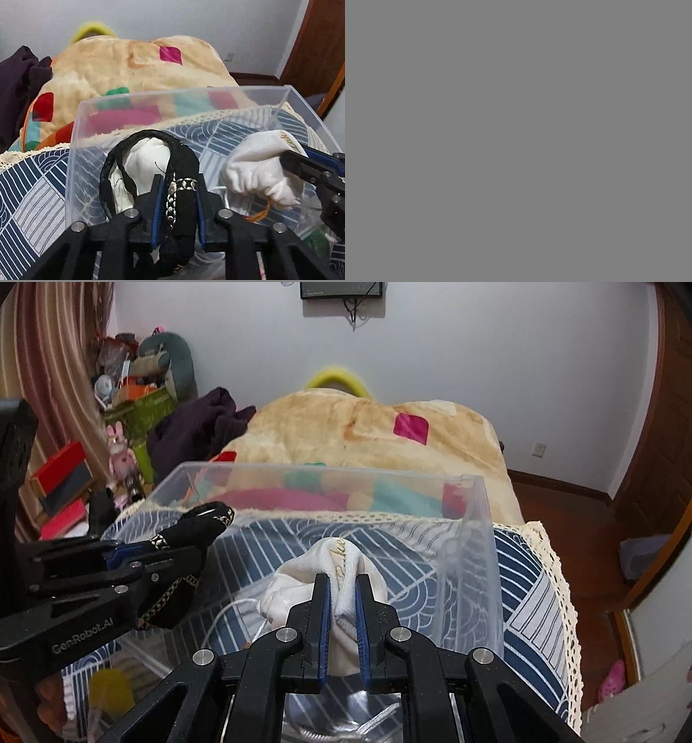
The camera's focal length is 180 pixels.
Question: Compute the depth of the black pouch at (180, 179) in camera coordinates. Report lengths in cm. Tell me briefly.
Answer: The distance from the camera to the black pouch at (180, 179) is 10.9 cm.

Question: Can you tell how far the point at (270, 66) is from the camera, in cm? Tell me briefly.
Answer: The point at (270, 66) has a depth from the camera of 181.5 cm.

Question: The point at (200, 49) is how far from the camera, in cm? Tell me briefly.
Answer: The point at (200, 49) appears at a camera distance of 64.6 cm.

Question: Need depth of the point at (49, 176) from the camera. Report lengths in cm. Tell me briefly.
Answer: The camera sees the point at (49, 176) at a depth of 17.1 cm.

